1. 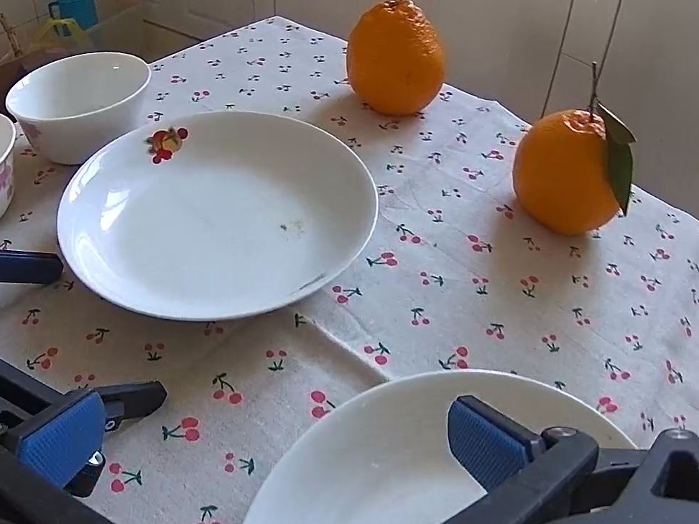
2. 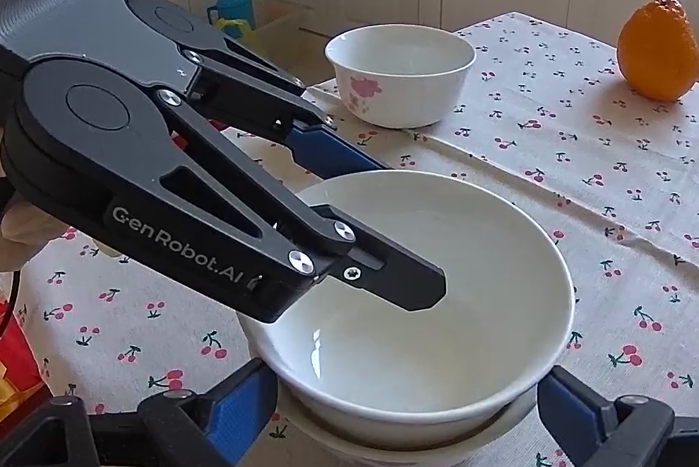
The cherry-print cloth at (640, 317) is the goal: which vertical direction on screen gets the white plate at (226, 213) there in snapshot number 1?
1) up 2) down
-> 2
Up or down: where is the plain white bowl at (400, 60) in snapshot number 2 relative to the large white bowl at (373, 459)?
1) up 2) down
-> 1
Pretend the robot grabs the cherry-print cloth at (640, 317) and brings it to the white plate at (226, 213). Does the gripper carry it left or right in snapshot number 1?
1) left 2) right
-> 1
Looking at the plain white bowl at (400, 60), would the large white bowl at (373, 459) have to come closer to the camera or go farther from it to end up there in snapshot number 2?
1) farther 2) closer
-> 1
